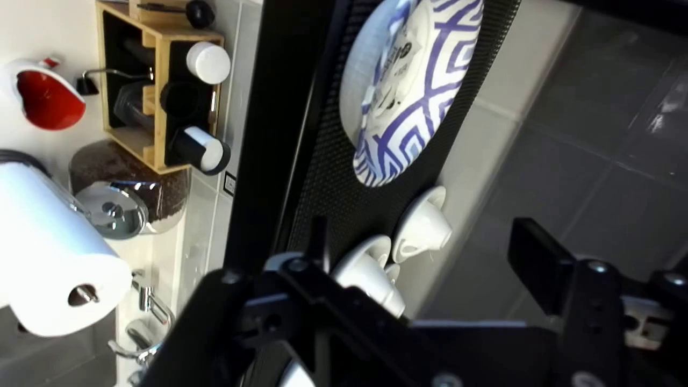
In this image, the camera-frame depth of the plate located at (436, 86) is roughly 12.0 inches.
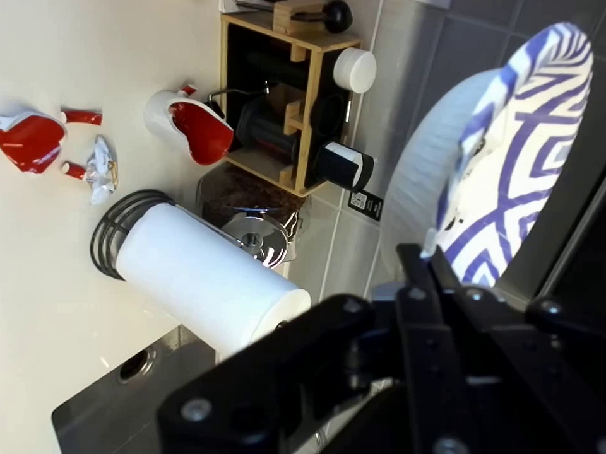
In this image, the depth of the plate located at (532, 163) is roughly 9.4 inches.
